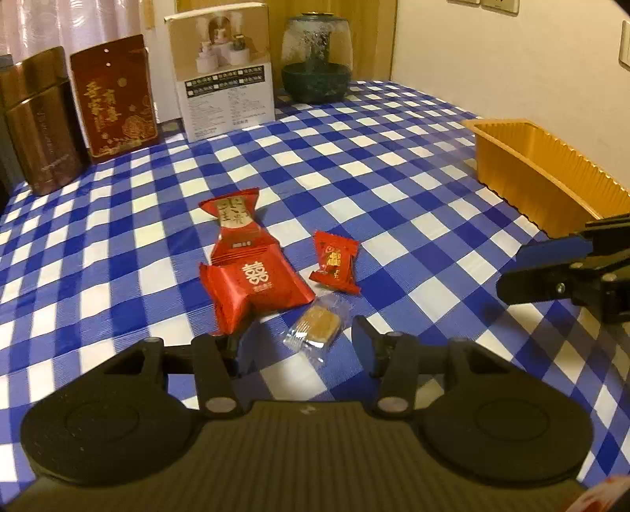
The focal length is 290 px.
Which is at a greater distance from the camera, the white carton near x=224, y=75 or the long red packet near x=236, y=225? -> The white carton.
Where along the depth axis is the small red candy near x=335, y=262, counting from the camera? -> 19.2 centimeters.
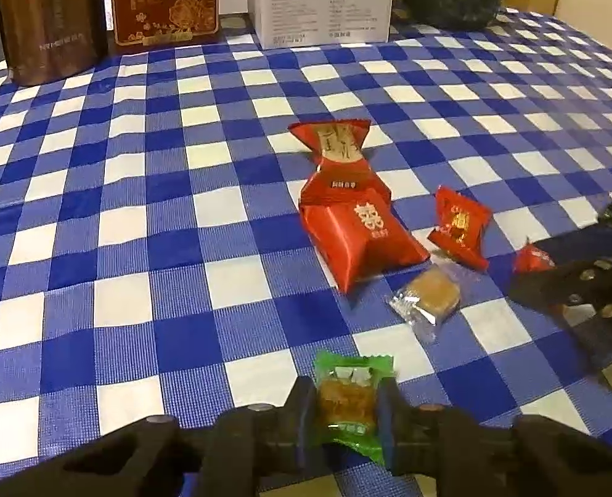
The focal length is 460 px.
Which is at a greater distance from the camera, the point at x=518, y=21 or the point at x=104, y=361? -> The point at x=518, y=21.
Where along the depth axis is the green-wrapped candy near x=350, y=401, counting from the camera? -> 14.0 centimeters.
